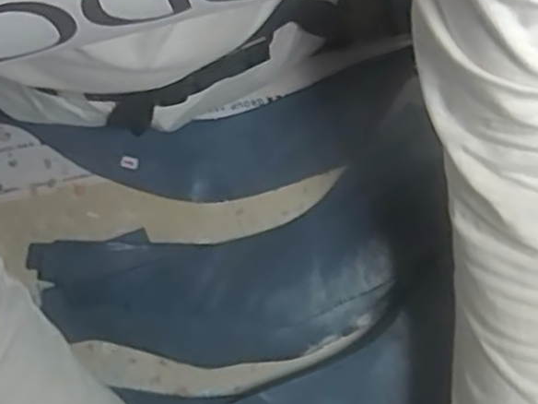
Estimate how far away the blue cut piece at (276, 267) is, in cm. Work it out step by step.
Opposite edges: (51, 319), (440, 159)
Real size ≈ 29.5 cm
Apparent size = √((440 - 51)² + (319 - 159)²) = 421 px
Focal length ≈ 700 px
Distance from the camera = focal length · real size / apparent size = 700 · 29.5 / 421 = 49.0 cm
